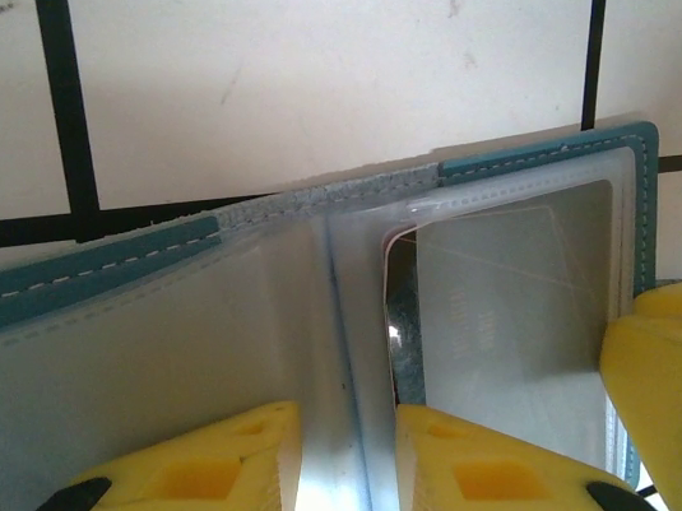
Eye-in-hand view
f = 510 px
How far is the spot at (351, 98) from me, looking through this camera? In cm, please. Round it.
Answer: Estimated at 9 cm.
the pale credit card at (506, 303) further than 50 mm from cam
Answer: Yes
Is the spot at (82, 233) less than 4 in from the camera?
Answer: Yes
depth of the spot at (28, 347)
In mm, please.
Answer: The camera is 70 mm from the spot at (28, 347).
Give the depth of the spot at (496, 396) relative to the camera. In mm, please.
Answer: About 109 mm.
